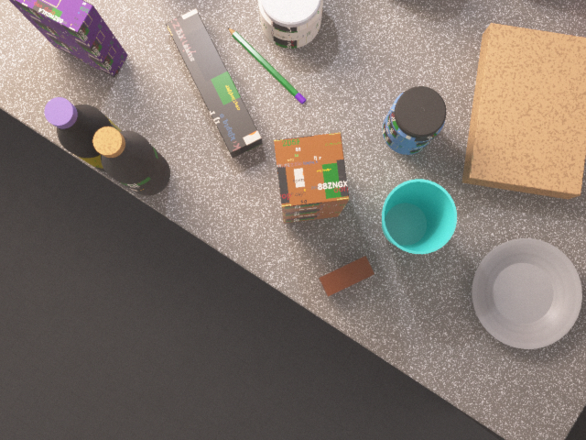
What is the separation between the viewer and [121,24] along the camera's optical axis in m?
1.05

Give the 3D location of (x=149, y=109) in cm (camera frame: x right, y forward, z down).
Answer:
(-19.4, 104.2, -14.9)

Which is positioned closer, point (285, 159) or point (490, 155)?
point (285, 159)

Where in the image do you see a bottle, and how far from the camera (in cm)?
(132, 160), 86.2 cm

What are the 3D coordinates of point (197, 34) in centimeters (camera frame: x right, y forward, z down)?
(-12.6, 101.2, -24.3)

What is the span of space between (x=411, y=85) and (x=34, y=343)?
1.11 metres

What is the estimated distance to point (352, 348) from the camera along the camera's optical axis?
1731mm

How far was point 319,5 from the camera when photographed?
960 mm

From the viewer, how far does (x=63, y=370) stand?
1.73 m

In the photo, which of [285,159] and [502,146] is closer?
[285,159]

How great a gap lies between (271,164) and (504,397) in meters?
0.43

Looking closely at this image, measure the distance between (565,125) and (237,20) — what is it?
45.6cm

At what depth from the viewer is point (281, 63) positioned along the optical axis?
104.8 centimetres

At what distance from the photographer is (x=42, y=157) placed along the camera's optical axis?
1.77m

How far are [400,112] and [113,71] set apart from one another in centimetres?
38.7

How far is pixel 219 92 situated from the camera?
1005 mm

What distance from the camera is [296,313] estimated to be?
5.701ft

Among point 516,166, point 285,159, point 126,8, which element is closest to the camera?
point 285,159

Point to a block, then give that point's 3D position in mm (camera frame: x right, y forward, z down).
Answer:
[346, 276], at (69, 996, 73)
